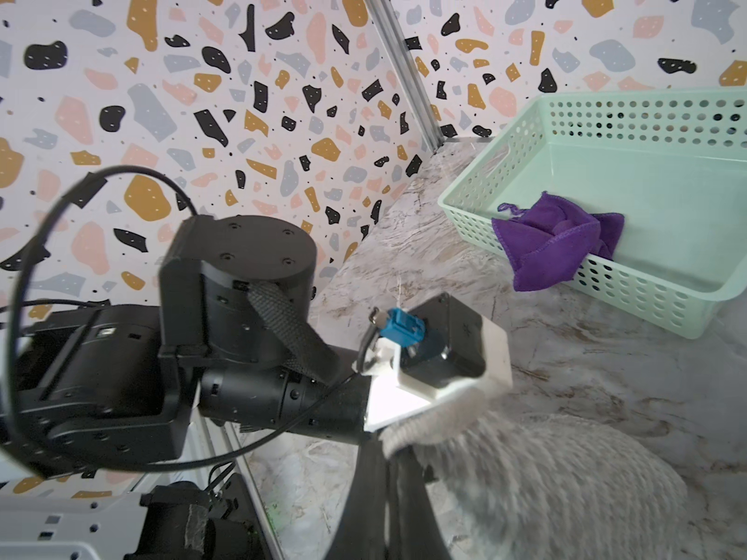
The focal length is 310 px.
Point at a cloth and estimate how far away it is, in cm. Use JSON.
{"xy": [549, 236], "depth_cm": 34.2}
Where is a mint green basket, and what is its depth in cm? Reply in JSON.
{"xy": [711, 164], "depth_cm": 38.3}
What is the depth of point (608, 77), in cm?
46.6
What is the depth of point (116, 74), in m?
0.439
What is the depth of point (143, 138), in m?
0.474
